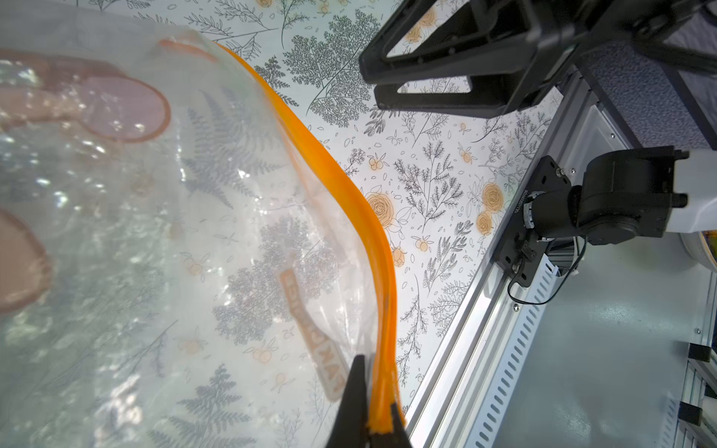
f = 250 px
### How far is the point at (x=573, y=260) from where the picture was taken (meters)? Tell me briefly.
Approximately 0.361 m.

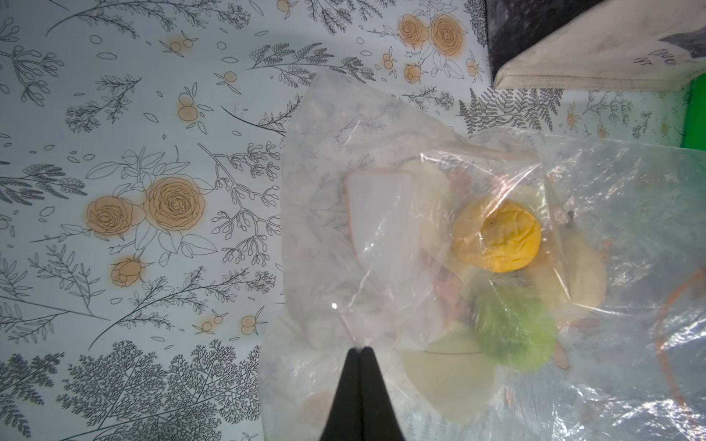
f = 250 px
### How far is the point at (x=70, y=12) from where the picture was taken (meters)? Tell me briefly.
Approximately 0.171 m.

